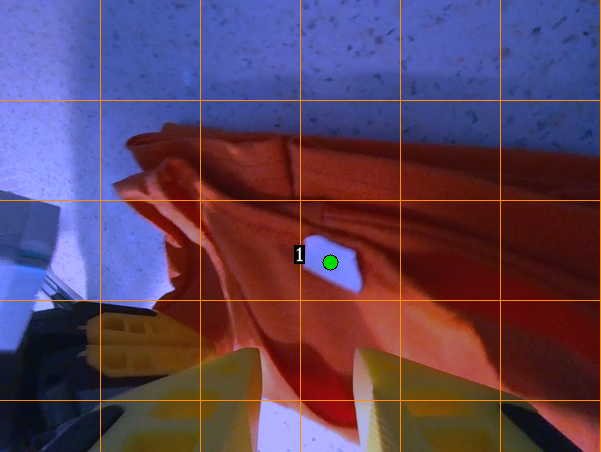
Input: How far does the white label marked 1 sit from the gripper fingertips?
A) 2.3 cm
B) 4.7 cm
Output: B
